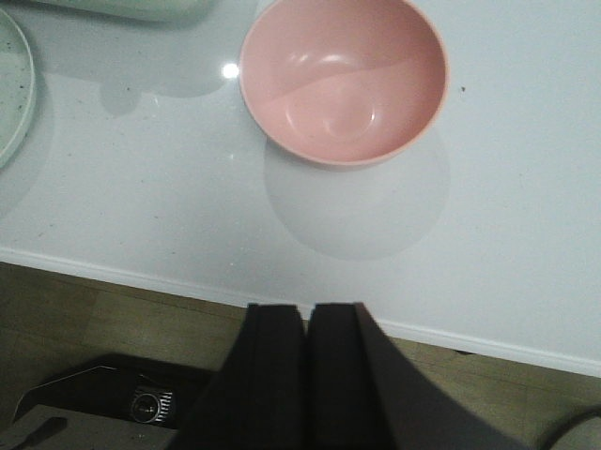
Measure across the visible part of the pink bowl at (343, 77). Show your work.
Actual span: about 12.9 cm
Edges: (240, 82), (446, 82)
Span in the image = 446 - 240 = 206 px
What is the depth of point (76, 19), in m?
0.37
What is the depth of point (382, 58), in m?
0.33
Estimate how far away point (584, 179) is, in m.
0.33
